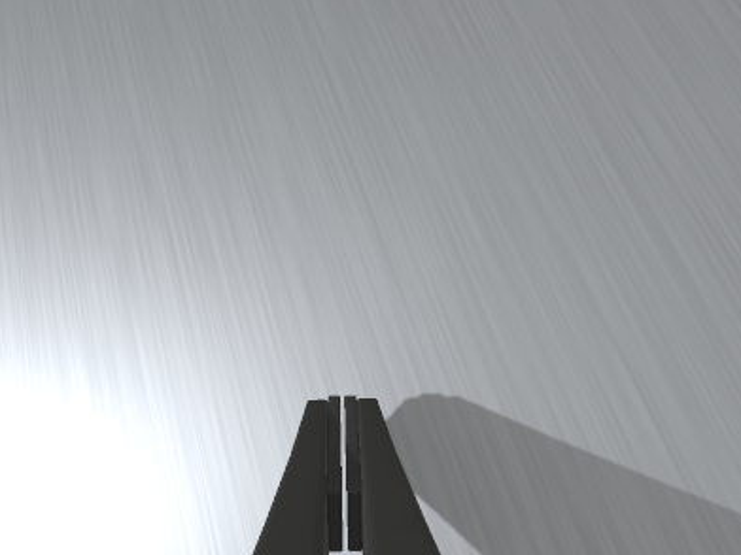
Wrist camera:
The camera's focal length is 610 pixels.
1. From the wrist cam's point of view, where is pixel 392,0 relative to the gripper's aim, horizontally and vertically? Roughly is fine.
Right 14 mm, up 71 mm.
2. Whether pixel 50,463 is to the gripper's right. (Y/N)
N.
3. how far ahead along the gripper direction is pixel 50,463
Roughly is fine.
Approximately 20 mm.
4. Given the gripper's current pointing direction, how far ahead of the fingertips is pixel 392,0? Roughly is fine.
Approximately 72 mm.
